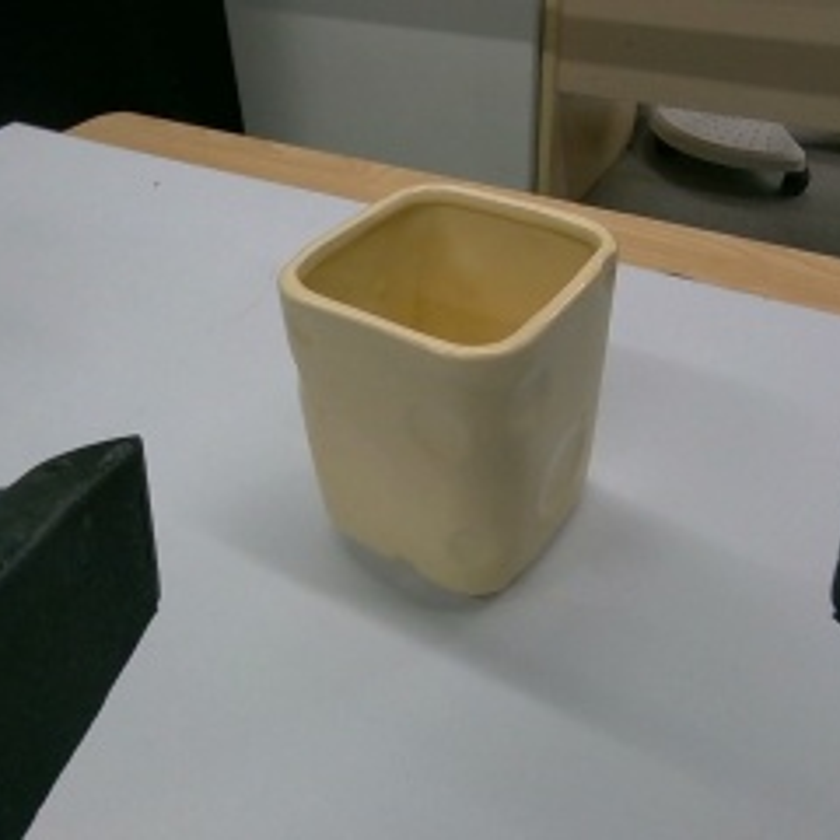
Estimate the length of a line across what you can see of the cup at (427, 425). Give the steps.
Real size ≈ 12.7 cm
Edge pixels: (409, 564), (460, 186)
Size in the image = √((460 − 409)² + (564 − 186)²) = 381 px
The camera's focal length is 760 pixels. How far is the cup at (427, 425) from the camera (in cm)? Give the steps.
Depth = focal length × real size ÷ size in the image = 760 × 12.7 ÷ 381 = 25.3 cm
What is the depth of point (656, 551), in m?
0.272
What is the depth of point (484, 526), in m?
0.229
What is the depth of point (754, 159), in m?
1.653
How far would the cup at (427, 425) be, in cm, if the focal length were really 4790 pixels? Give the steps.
Depth = focal length × real size ÷ size in the image = 4790 × 12.7 ÷ 381 = 159.7 cm
